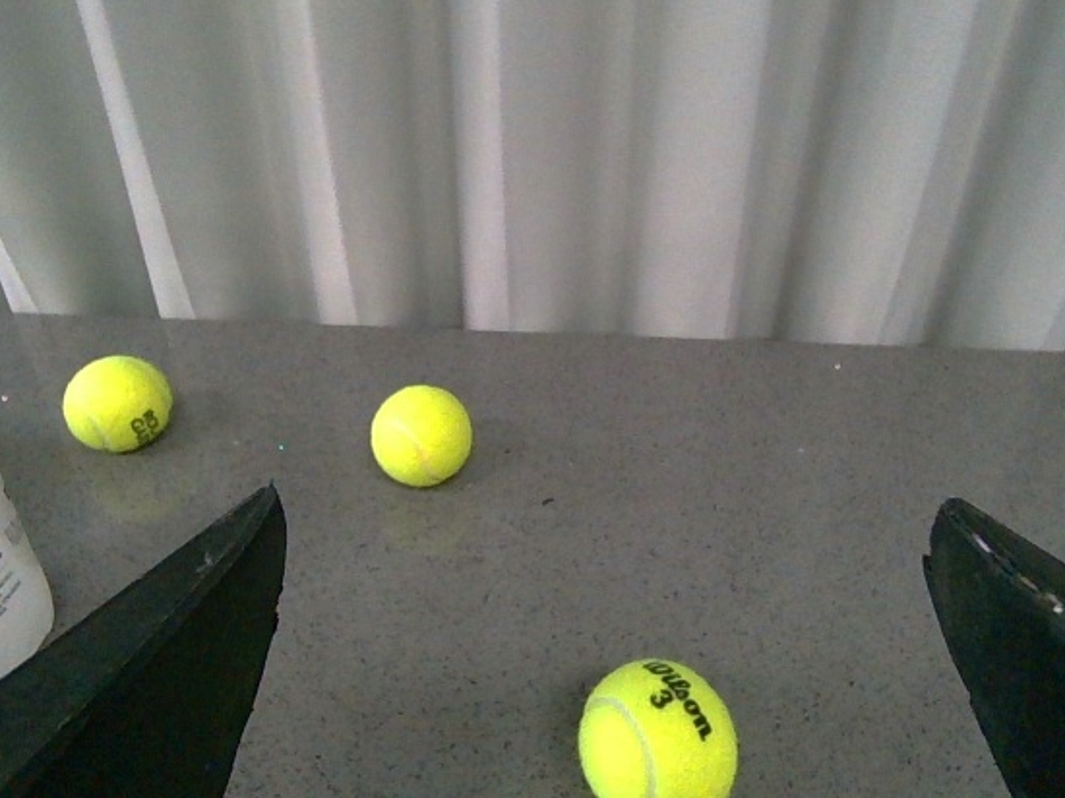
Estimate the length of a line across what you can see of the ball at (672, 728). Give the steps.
Real span ~ 6.5 cm
Opposite edges: (579, 728), (734, 728)
Span in the image = 734 - 579 = 155 px
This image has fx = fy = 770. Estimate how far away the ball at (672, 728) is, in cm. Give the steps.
Distance from the camera = focal length * real span / span in the image = 770 * 6.5 / 155 = 32.3 cm
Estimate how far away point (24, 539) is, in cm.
38.8
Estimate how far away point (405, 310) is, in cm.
72.7
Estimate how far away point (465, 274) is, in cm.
70.1
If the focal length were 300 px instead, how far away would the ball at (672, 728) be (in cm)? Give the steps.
Distance from the camera = focal length * real span / span in the image = 300 * 6.5 / 155 = 12.6 cm
